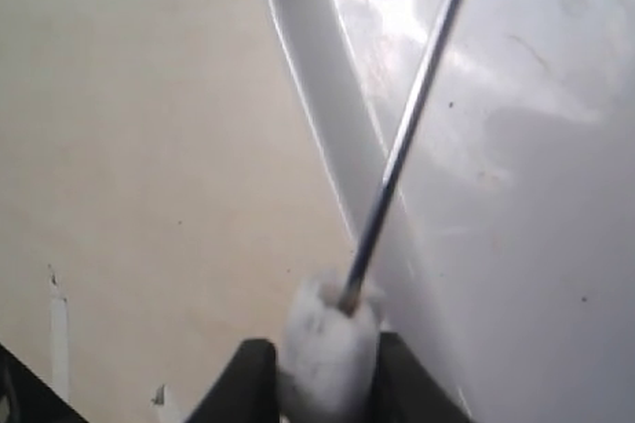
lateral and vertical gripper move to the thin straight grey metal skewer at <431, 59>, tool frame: Right 3.1cm / up 4.6cm.
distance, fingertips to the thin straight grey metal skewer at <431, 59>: 10.3cm.
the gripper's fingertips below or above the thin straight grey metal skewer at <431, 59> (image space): Below.
